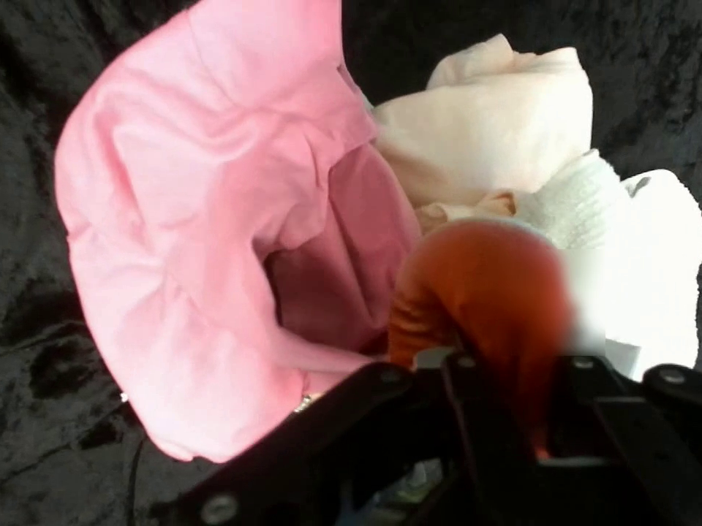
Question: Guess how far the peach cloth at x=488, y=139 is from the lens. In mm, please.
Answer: 285 mm.

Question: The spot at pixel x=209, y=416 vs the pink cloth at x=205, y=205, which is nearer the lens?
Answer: The pink cloth at x=205, y=205.

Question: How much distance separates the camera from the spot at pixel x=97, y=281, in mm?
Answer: 305 mm.

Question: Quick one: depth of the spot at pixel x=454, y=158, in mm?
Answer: 279 mm.

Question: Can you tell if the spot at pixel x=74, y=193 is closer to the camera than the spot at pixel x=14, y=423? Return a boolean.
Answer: True

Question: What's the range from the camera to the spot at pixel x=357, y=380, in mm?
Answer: 119 mm.

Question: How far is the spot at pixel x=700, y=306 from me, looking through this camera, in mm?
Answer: 408 mm.

